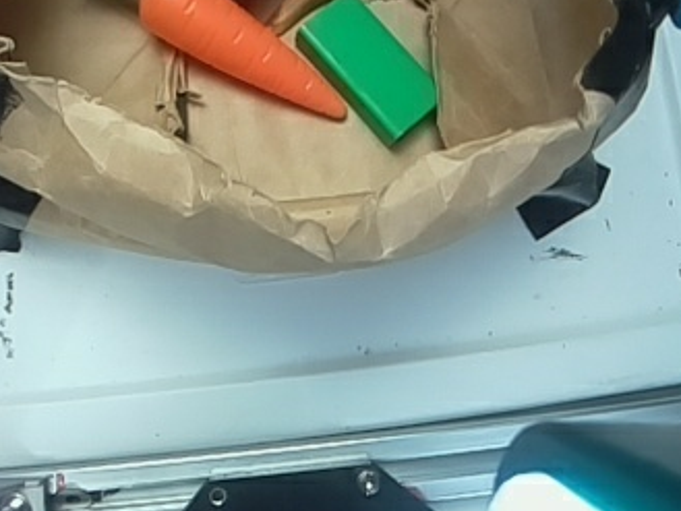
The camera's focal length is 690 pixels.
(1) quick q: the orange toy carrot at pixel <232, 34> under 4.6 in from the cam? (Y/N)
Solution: N
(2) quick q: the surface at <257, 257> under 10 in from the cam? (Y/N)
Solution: Y
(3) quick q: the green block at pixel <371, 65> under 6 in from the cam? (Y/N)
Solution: N
